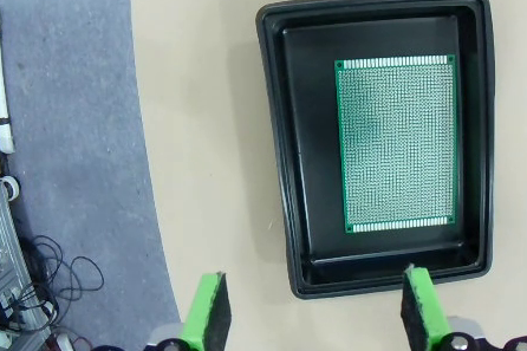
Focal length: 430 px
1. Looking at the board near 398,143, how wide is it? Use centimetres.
Close to 7.9 cm.
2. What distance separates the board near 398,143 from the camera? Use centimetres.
Its depth is about 28.1 cm.
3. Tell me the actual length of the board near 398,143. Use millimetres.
Around 119 mm long.
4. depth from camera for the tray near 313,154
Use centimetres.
It's roughly 28.2 cm from the lens.
